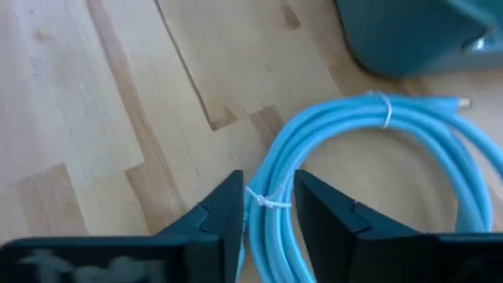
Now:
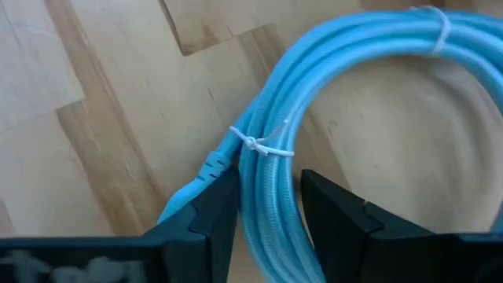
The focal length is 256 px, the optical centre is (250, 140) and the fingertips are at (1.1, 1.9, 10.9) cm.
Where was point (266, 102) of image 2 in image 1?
[270, 165]
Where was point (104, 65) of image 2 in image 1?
[158, 139]
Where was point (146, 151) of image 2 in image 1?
[186, 199]
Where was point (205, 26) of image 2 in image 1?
[227, 108]
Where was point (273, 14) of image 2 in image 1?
[274, 100]
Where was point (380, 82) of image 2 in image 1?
[355, 147]
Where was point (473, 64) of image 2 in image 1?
[412, 131]
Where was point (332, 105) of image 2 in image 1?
[322, 164]
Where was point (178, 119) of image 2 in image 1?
[209, 175]
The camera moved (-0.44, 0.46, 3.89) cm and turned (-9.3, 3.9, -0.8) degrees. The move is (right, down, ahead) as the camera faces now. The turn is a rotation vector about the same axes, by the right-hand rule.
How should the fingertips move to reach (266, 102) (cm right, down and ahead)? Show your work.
In image 1: (270, 165)
Lens distortion: small
Corrected for the turn = (270, 165) rotated by (9.3, -3.9, 0.8) degrees = (252, 123)
Shift in y = 123 - 102 = 21 px
Pixels from centre = 123 - 140 = -17 px
Depth = (focal length · move down - pixels from centre · move ahead) / shift = (256 · 0.46 - (-17) · 3.89) / 21 = (117.76 - (-66.13)) / 21 = 183.89 / 21 = 8.8 cm
Right of the camera = (x - centre x) · depth / focal length = (266 - 250) · 8.8 / 256 = 0.6 cm
Down from the camera = (y - centre y) · depth / focal length = (102 - 140) · 8.8 / 256 = -1.3 cm
Offset = (right, down, depth) - fingertips = (0.6, -1.3, 8.8) - (1.1, 1.9, 10.9) = (-0.5, -3.2, -2.1) cm
Between the fingers? no
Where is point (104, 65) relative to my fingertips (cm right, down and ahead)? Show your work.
In image 1: (158, 139)
Lens distortion: small
Corrected for the turn = (158, 139) rotated by (9.3, -3.9, 0.8) degrees = (137, 95)
Shift in x = 137 - 104 = 33 px
Pixels from centre = 137 - 250 = -113 px
Depth = (focal length · move right - pixels from centre · move ahead) / shift = (256 · (-0.44) - (-113) · 3.89) / 33 = (-112.64 - (-439.57)) / 33 = 326.93 / 33 = 9.9 cm
Right of the camera = (x - centre x) · depth / focal length = (104 - 250) · 9.9 / 256 = -5.6 cm
Down from the camera = (y - centre y) · depth / focal length = (65 - 140) · 9.9 / 256 = -2.9 cm
Offset = (right, down, depth) - fingertips = (-5.6, -2.9, 9.9) - (1.1, 1.9, 10.9) = (-6.7, -4.8, -1.0) cm
Between the fingers? no
